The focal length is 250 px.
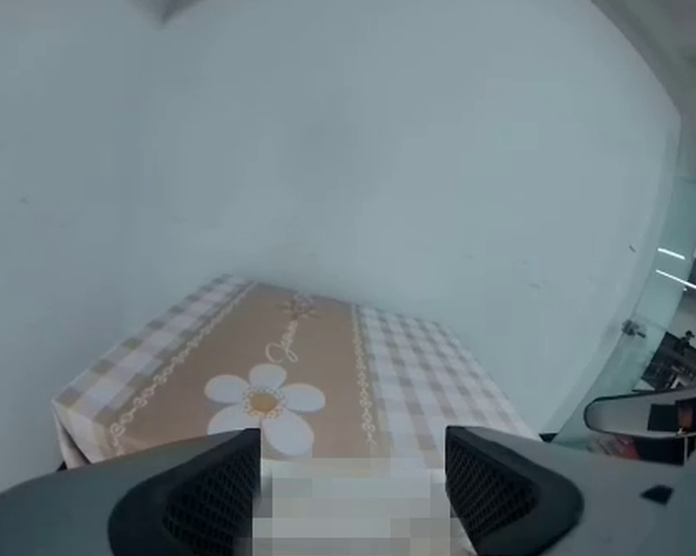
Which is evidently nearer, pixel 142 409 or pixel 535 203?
pixel 142 409

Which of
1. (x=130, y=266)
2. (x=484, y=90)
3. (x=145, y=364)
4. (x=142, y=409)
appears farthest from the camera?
(x=130, y=266)

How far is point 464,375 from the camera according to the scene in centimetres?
53.1

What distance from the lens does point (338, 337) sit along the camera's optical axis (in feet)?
1.82

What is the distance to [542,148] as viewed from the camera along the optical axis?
2.516 feet

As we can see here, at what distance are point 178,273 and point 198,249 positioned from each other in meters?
0.12

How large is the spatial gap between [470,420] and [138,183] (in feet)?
3.83

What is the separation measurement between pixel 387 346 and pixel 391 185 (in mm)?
506

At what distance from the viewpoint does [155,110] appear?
0.66 m

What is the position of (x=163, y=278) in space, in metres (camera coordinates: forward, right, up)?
(0.806, -0.669, 0.015)

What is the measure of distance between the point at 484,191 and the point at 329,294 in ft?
2.14

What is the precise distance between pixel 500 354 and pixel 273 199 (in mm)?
1120

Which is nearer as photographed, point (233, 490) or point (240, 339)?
point (233, 490)

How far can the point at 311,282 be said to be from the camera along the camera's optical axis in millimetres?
850

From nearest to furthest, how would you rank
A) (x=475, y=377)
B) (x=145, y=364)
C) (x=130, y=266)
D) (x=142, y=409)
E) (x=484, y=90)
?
(x=142, y=409) < (x=145, y=364) < (x=475, y=377) < (x=484, y=90) < (x=130, y=266)

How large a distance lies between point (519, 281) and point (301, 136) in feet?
3.15

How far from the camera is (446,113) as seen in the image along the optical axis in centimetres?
72.9

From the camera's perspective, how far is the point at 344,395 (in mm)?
378

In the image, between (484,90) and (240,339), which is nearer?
(240,339)

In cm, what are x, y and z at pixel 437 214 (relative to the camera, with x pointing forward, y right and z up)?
(81.8, 29.9, 21.7)

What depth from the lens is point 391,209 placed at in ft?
2.64

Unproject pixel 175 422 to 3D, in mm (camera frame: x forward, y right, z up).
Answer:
(241, -212, -169)

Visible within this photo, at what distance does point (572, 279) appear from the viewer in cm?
92.5
